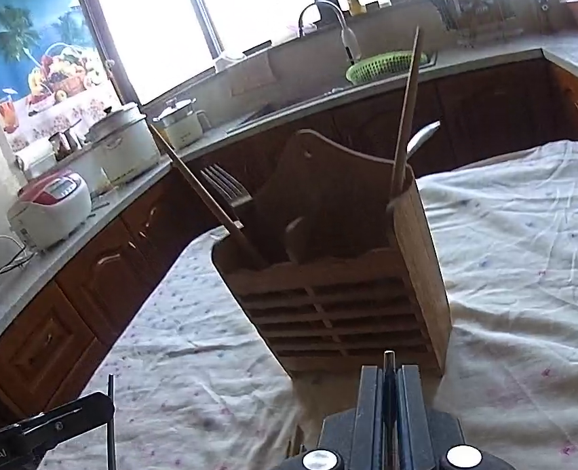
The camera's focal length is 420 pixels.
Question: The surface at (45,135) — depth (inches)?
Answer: 69.9 in.

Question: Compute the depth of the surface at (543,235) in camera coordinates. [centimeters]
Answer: 35.1 cm.

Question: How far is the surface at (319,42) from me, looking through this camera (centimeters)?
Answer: 166.5 cm.

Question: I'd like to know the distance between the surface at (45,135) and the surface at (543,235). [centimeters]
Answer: 210.8 cm.

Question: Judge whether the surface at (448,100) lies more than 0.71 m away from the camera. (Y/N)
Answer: Y.

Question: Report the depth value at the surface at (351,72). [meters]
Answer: 1.368 m.

